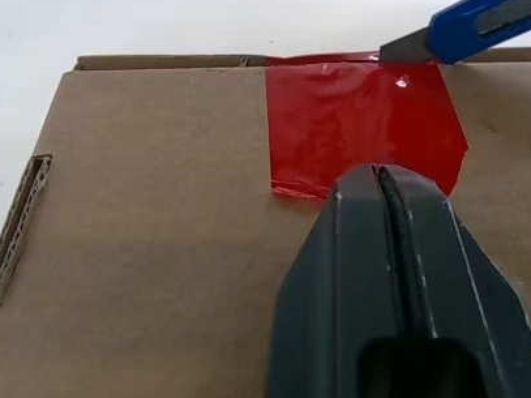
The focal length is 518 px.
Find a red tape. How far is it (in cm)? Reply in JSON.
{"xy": [361, 116], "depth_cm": 12.5}
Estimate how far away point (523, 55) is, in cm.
14.5
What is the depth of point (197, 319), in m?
0.089
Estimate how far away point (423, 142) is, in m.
0.122
